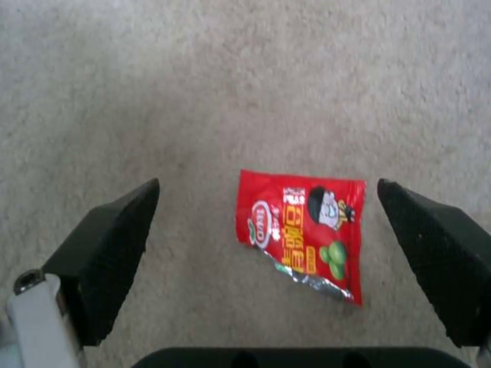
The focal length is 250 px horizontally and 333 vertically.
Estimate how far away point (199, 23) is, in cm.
18.8
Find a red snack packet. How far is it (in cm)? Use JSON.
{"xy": [302, 220], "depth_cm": 13.8}
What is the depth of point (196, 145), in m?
0.167
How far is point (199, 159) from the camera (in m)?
0.165
